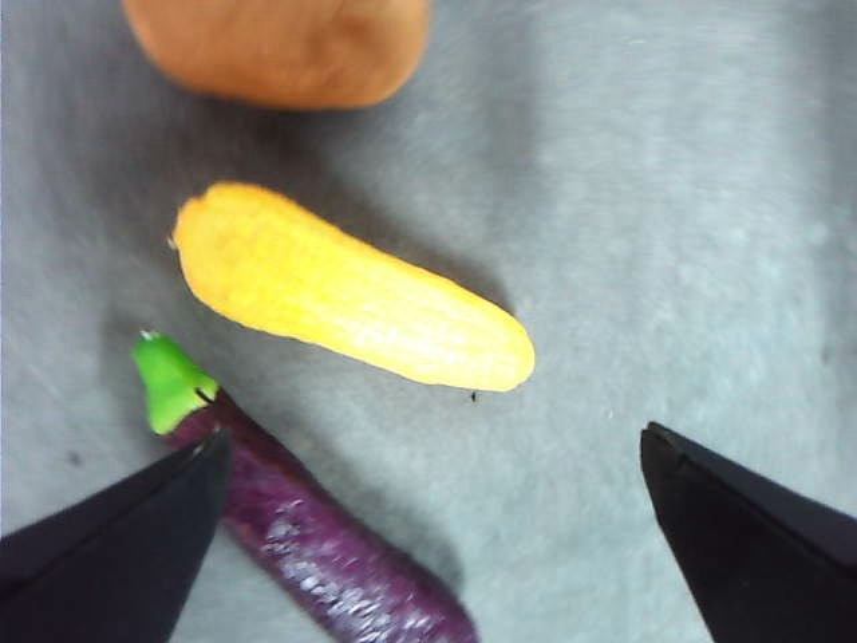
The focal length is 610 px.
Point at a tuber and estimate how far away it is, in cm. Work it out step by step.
Location: (283, 46)
Opposite edges: (146, 54), (422, 54)
Size in the image = 422 - 146 = 276 px
Actual size ~ 8.7 cm
Depth = focal length * actual size / size in the image = 610 * 8.7 / 276 = 19.2 cm
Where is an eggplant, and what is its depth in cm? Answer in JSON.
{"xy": [309, 537], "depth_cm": 20.4}
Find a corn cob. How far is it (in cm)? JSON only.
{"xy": [351, 299], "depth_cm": 20.0}
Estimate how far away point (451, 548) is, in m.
0.258
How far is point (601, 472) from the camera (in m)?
0.278
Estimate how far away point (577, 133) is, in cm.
26.4
